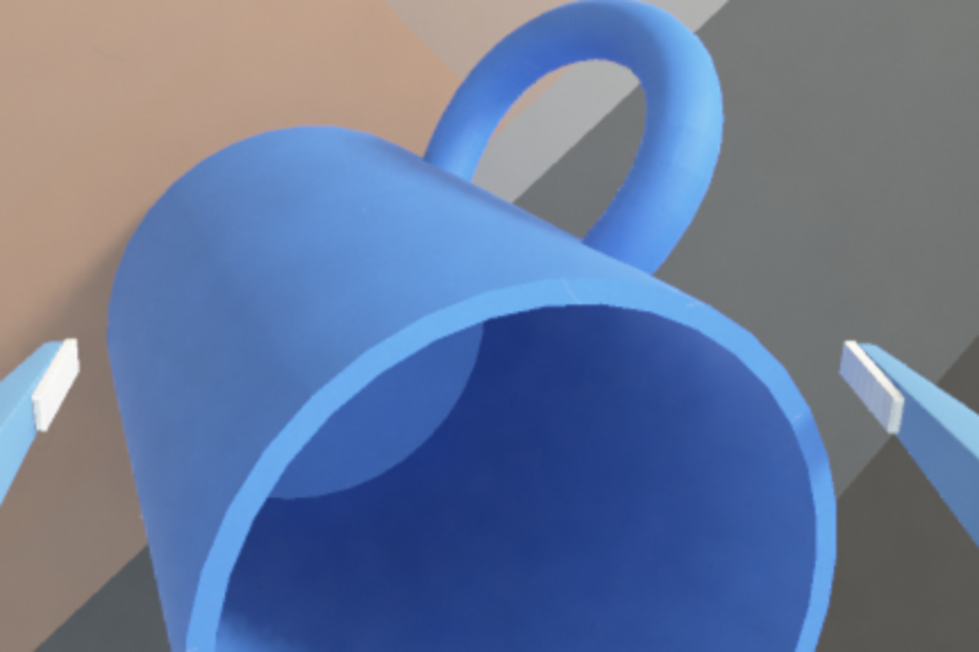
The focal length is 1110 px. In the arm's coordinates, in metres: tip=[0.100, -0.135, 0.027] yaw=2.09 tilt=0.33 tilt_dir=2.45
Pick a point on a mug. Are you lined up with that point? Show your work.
Mug: at (480, 457)
Spot straight below the gripper: (298, 205)
Gap right in the image ≈ 0.032 m
Gap up in the image ≈ -0.051 m
Image right, in the arm's axes = (cos(yaw), sin(yaw)) = (cos(2.09), sin(2.09)) = (-0.496, 0.868)
Image up, in the arm's axes = (-sin(yaw), cos(yaw)) = (-0.868, -0.496)
Move = gap right * image right + gap up * image up = 0.032 * (-0.496, 0.868) + (-0.051) * (-0.868, -0.496) = (0.028, 0.053) m
Goal = tip + move = (0.100, -0.135) + (0.028, 0.053) = (0.128, -0.082) m
Length of the move = sqrt(0.028^2 + 0.053^2) = 0.060 m
Lined up (within 0.02 m)? 0.060 >= 0.02, so no
